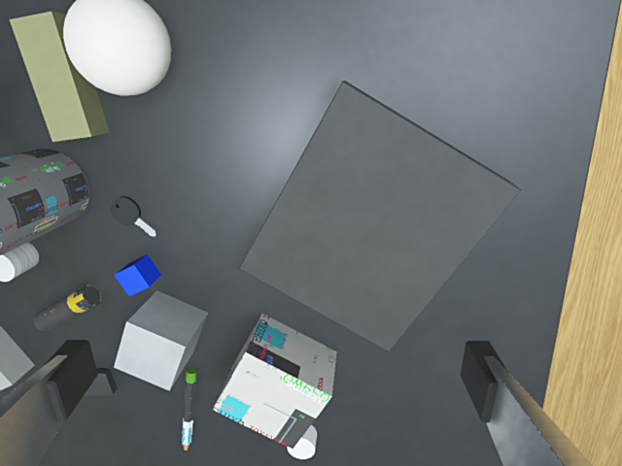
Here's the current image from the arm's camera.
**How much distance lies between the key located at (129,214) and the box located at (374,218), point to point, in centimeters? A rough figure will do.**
22 cm

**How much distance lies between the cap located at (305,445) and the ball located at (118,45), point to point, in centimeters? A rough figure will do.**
39 cm

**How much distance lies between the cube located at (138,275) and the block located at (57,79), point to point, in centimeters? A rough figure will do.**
17 cm

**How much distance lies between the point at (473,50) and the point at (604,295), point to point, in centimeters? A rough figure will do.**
110 cm

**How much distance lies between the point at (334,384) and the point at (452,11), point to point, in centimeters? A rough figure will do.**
34 cm

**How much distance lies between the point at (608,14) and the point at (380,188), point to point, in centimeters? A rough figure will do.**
18 cm

